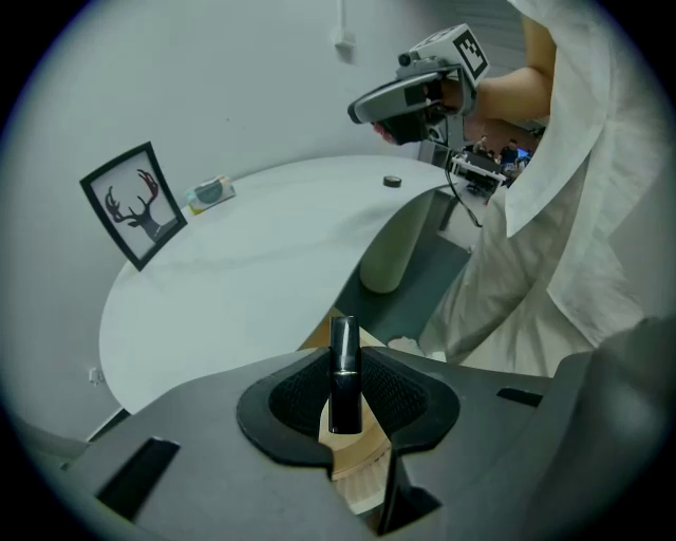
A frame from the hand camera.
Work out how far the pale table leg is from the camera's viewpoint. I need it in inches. approx. 28.9 in
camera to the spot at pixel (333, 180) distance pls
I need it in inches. approx. 16.0 in
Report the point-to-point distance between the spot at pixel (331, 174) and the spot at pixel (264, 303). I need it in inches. approx. 17.2 in
